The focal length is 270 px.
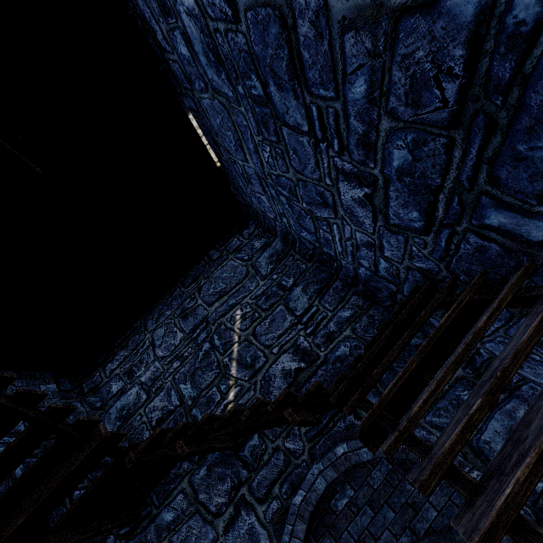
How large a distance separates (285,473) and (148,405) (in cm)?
311

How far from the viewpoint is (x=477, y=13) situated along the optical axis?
1.39 metres

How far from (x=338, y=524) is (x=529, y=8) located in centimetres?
604

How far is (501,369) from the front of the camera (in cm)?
157

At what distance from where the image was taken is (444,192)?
2355 mm

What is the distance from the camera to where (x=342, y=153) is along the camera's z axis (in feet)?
9.62

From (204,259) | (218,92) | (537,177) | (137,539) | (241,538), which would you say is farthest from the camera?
(204,259)

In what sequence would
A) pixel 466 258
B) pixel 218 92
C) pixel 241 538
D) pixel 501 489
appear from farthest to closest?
1. pixel 241 538
2. pixel 218 92
3. pixel 466 258
4. pixel 501 489

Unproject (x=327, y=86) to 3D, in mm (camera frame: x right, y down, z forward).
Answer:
(495, -1643, 2418)

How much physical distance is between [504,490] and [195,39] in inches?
185

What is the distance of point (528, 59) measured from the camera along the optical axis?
1.39 metres

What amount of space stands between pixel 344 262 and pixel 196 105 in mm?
3849

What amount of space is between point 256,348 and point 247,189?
3.47 meters

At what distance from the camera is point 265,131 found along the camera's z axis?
3.72 meters

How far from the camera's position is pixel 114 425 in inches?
225

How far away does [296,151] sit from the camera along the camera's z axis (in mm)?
3533

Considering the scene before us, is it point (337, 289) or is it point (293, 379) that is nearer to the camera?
point (293, 379)

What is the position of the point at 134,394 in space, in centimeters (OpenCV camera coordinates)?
(-299, 268, 593)

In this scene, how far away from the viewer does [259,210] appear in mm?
6648

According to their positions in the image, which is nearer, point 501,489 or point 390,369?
point 501,489

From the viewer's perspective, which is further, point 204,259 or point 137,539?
point 204,259

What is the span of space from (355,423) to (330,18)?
507 cm

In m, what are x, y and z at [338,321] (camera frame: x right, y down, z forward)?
(1.32, 0.97, 5.32)
